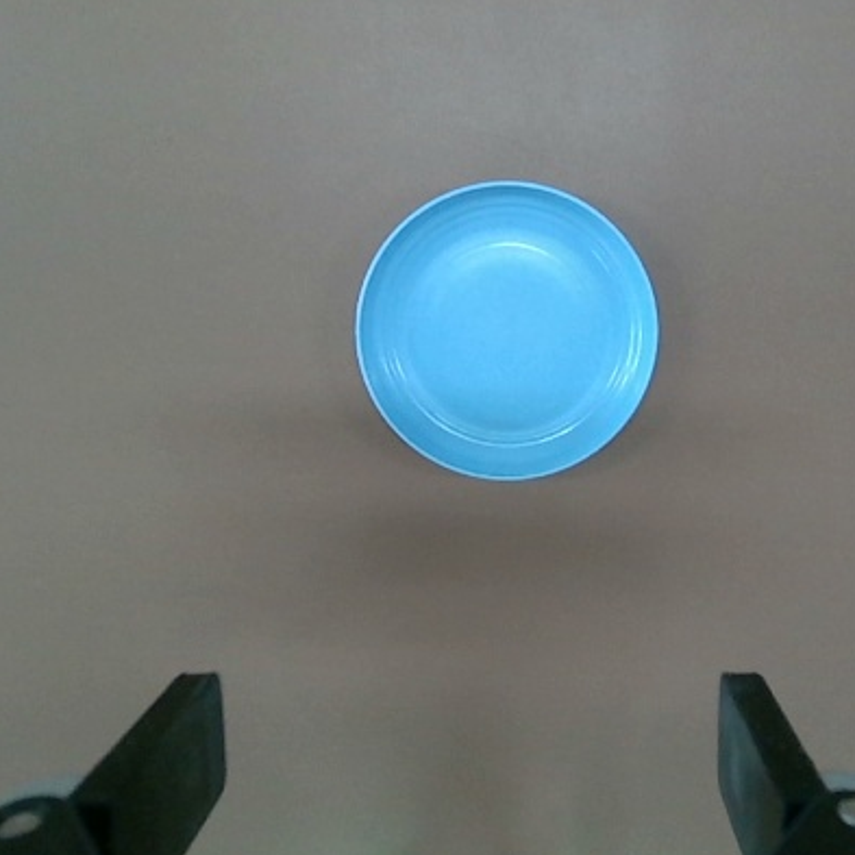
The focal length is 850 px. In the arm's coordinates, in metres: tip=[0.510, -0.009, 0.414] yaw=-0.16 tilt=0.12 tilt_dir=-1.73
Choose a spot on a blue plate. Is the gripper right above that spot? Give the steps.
Blue plate: pixel (505, 331)
Spot straight below the gripper: (510, 336)
Error right in the picture: about -0.004 m
Error up in the picture: about 0.003 m
Picture right, in the arm's axes = (cos(yaw), sin(yaw)) = (cos(-0.16), sin(-0.16)) = (0.987, -0.159)
Picture up, in the arm's axes = (-sin(yaw), cos(yaw)) = (0.159, 0.987)
Move = error right * picture right + error up * picture up = -0.004 * (0.987, -0.159) + 0.003 * (0.159, 0.987) = (-0.003, 0.004) m
Goal = tip + move = (0.510, -0.009) + (-0.003, 0.004) = (0.507, -0.005) m
Length of the move = sqrt((-0.003)^2 + 0.004^2) = 0.005 m
Lined up (within 0.02 m)? 0.005 < 0.02, so yes
